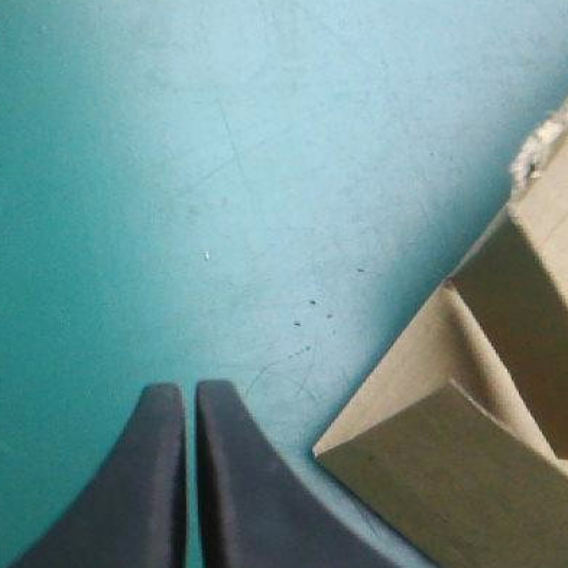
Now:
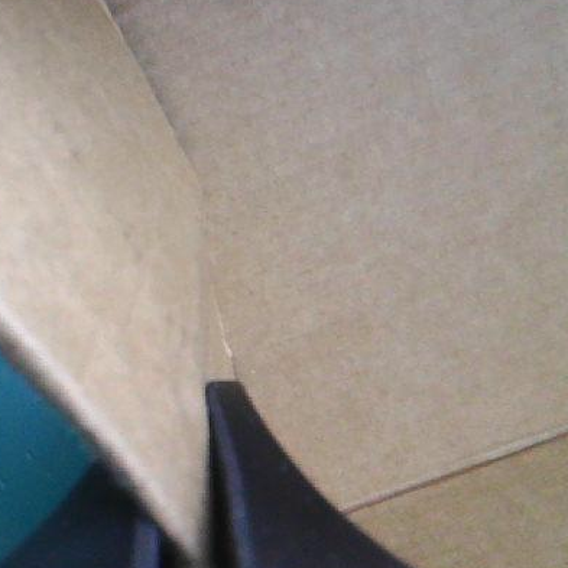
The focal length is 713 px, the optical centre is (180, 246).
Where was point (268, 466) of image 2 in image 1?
on the gripper
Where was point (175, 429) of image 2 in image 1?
moved
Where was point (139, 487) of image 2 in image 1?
moved
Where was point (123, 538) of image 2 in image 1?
on the gripper
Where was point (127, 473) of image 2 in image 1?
moved
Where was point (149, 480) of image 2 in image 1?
moved
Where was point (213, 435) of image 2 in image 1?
on the gripper
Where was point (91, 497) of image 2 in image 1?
on the gripper
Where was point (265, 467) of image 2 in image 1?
on the gripper
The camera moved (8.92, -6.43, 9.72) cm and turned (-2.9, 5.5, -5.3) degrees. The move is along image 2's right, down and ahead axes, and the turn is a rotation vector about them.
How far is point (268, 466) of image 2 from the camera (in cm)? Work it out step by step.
Match in image 1: it moves with the camera, so can't triangulate
Depth ~ 8.8 cm
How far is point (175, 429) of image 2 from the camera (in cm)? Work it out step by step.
Match in image 1: it moved, so can't triangulate
Depth ~ 9.2 cm
